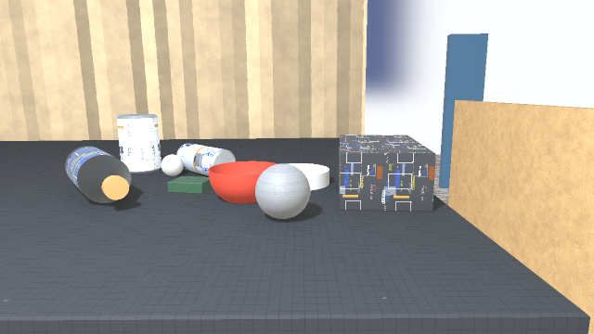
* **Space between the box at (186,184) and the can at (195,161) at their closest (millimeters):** 35 millimeters
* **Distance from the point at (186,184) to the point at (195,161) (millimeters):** 116 millimeters
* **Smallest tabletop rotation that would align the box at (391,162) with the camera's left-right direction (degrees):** 84 degrees
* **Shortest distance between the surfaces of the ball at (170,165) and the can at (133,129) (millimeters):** 41 millimeters
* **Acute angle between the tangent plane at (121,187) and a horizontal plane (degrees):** 90 degrees
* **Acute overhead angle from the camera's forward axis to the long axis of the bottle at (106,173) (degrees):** 37 degrees
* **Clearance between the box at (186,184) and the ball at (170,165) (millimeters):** 67 millimeters
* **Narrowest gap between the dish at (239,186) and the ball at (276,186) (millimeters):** 26 millimeters
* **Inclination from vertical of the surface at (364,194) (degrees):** 0 degrees
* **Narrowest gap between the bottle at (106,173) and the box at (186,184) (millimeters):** 55 millimeters
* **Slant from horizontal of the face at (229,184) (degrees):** 82 degrees
